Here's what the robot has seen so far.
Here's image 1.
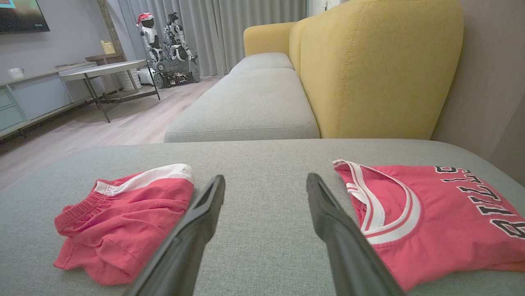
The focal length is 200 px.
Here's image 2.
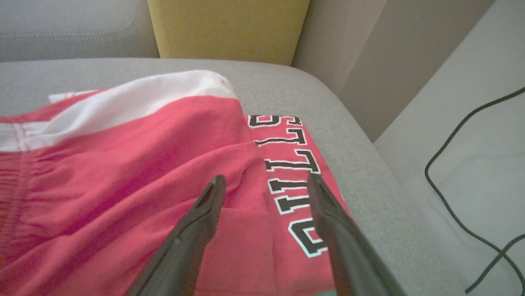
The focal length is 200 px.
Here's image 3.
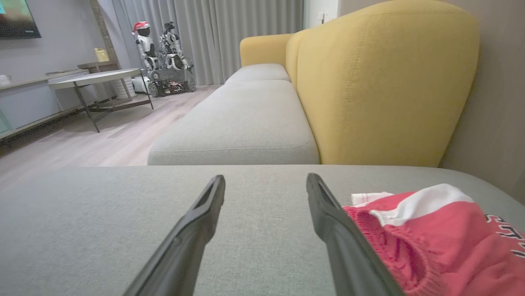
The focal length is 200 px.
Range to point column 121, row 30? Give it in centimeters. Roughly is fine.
312 cm

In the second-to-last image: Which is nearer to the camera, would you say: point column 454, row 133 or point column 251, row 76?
point column 251, row 76

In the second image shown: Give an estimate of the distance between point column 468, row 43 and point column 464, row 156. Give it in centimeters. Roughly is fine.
22 cm

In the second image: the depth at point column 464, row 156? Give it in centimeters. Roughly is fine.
38 cm

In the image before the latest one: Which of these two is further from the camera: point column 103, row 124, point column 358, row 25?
point column 358, row 25

